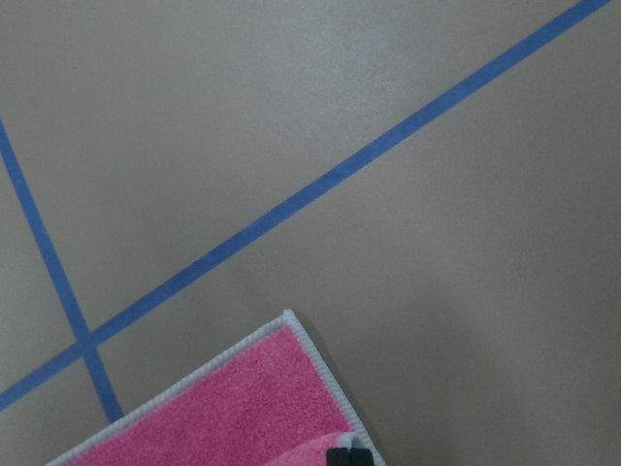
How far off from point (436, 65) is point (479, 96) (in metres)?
0.03

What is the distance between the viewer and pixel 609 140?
235mm

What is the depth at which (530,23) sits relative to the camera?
259mm

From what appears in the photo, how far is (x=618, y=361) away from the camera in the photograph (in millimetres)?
211

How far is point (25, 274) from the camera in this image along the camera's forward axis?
299mm

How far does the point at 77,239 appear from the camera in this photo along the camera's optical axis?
0.973 ft

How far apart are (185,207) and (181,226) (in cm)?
1.3

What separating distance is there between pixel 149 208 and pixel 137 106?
0.251 feet

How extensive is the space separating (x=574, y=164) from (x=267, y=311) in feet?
0.60

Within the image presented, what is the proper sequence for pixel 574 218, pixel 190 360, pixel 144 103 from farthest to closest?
pixel 144 103 > pixel 190 360 > pixel 574 218

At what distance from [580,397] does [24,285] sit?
1.089ft

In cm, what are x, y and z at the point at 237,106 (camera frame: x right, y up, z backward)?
(-4.8, 8.1, -29.1)

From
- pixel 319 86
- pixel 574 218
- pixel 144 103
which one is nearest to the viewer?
pixel 574 218

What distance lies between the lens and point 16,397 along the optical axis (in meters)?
0.28

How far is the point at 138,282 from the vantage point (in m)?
0.28

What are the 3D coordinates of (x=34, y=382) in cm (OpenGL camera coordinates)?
(-17.2, -9.4, -27.7)

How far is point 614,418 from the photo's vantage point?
0.21 m

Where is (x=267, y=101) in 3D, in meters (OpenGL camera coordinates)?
(-0.028, 0.083, -0.287)

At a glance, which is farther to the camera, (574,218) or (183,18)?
(183,18)

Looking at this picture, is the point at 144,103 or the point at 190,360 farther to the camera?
the point at 144,103

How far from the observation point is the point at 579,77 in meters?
0.25

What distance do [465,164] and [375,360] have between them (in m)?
0.12

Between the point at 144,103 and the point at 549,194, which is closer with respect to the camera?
the point at 549,194
